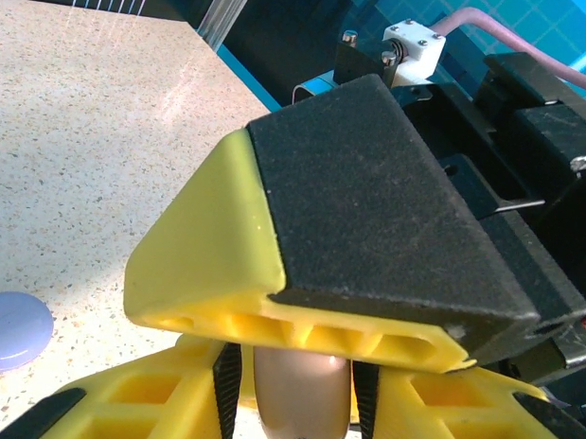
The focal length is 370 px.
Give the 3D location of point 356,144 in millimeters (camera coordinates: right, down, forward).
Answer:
(11, -13, 65)

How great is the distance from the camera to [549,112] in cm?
7.2

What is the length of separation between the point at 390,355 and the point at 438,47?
134 mm

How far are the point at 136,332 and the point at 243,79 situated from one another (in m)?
0.56

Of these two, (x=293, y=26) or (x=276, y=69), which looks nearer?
(x=293, y=26)

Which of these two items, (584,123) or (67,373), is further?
(67,373)

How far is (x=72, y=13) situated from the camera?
47.8 centimetres

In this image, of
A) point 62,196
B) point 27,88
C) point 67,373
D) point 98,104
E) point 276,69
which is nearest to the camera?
point 67,373

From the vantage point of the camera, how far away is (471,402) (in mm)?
62

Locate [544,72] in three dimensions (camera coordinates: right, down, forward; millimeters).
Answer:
(57, -33, 82)

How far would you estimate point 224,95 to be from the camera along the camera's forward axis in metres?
0.60

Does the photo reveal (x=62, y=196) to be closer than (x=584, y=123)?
No

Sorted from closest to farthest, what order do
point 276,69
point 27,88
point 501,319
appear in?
point 501,319, point 27,88, point 276,69

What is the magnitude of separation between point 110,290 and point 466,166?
0.29 meters

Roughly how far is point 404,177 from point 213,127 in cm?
49.7

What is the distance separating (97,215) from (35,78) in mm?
177

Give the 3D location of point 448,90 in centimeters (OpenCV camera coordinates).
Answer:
(3.7, -3.1, 8.8)

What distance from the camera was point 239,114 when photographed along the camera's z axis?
59.2 centimetres

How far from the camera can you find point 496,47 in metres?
0.54

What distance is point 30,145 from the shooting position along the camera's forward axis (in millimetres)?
327

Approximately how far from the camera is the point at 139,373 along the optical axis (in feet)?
0.22

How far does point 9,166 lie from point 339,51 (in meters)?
0.30

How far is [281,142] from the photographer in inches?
2.57
